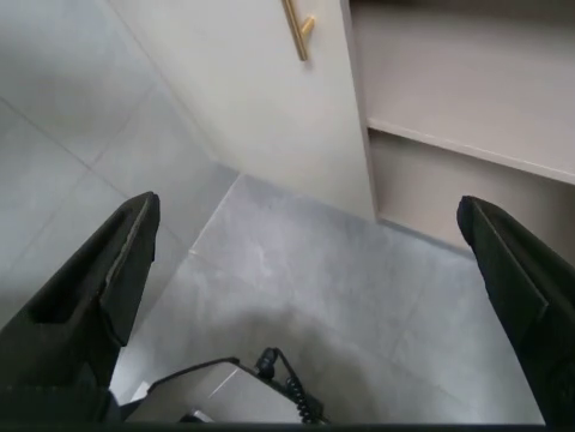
The point at (72, 18) and the point at (545, 195) differ in depth, and the closer of them is the point at (72, 18).
In terms of distance to the camera, between the point at (347, 319) and the point at (88, 143) the larger belongs to the point at (347, 319).
The estimated depth of the point at (268, 259) from the camera is 97.7 cm.
